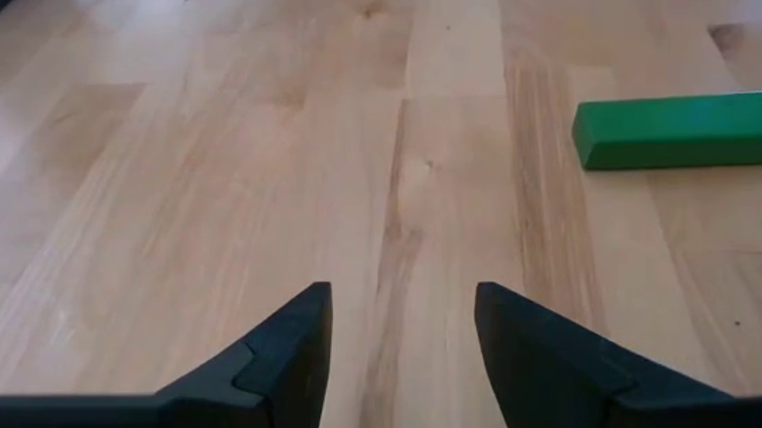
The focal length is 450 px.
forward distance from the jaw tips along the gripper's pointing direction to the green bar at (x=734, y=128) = 6.2cm.
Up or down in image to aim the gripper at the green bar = Up.
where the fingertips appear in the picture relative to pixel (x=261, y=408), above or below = Above.
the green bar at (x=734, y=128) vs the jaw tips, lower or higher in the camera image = Higher.
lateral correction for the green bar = Right.
